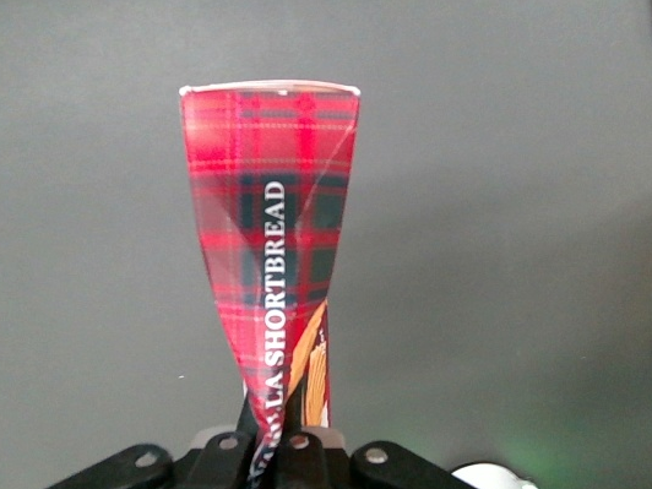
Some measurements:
Is the distance from the camera to the box seen at (273, 255) greater than the distance to the point at (430, 36)? Reply YES or NO.
=> NO
Is the distance from the camera to the point at (527, 432) greater than the distance to the point at (483, 170)? Reply YES or NO.
=> YES
The point at (483, 170) from the box seen at (273, 255), distance (centimetres)?
=> about 54.8 centimeters
I'd like to know the distance between the point at (436, 288) and the point at (500, 239). I need it in centimetres.
=> about 10.4 centimeters
Estimate depth: the point at (436, 288). I need it in centimetres.
=> about 63.8 centimeters
In this picture, how far from the camera is the point at (500, 239) (centimetres)?
=> about 62.8 centimeters
How far does the point at (112, 233) lie from the point of view of this shot (centimetres)?
=> about 57.5 centimeters
